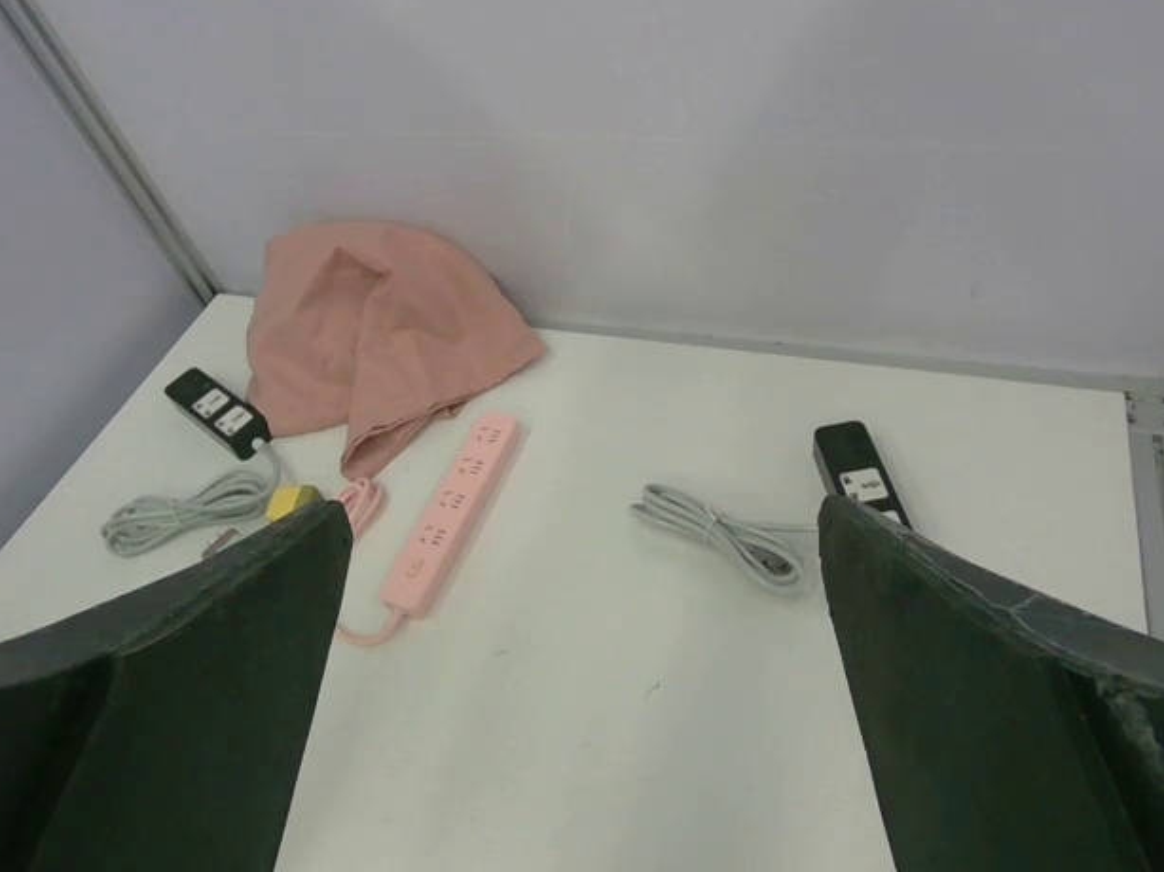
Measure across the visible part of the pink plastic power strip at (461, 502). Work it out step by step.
Real size ≈ 26.2 cm
Edge pixels: (369, 645), (515, 419)
Apparent size = √((515 - 369)² + (645 - 419)²) = 269 px
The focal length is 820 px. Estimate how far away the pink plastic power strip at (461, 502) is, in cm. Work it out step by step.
Depth = focal length · real size / apparent size = 820 · 26.2 / 269 = 79.9 cm
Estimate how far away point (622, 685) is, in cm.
67.7
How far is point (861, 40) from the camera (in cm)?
64.6
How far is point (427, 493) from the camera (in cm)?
84.2
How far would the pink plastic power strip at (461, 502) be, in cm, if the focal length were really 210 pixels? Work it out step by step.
Depth = focal length · real size / apparent size = 210 · 26.2 / 269 = 20.5 cm
